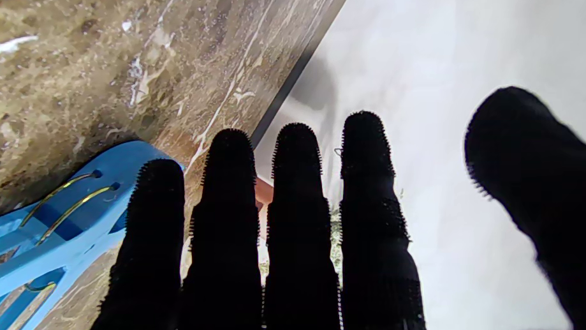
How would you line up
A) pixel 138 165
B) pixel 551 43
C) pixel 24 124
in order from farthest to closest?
pixel 551 43
pixel 138 165
pixel 24 124

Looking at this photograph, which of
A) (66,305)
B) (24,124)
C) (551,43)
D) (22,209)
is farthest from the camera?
(551,43)

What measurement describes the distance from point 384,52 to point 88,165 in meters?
0.489

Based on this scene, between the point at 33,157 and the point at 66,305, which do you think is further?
the point at 66,305

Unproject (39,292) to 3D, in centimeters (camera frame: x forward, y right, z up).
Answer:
(16.6, -11.6, -5.8)

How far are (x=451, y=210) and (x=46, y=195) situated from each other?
21.18 inches

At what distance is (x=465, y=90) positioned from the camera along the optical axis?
21.04 inches

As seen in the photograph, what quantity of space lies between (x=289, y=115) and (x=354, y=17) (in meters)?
0.193

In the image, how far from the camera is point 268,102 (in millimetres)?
455

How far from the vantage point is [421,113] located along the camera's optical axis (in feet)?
1.810

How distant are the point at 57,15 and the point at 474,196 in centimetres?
57.4

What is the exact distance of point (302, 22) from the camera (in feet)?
1.257

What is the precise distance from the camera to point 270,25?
298 millimetres

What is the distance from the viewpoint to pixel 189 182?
0.337 m

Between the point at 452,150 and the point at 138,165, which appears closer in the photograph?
the point at 138,165

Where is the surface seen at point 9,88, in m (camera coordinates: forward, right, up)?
(0.116, -0.094, 0.025)

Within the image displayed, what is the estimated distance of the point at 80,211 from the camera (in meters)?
0.162

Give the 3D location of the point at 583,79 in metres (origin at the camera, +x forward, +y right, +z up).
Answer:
(0.494, 0.434, 0.127)

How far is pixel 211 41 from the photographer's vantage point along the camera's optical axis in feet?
0.715

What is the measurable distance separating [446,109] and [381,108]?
0.101 m

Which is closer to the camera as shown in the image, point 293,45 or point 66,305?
point 66,305

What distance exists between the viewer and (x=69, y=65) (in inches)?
5.20

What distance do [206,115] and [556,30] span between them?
1.777ft
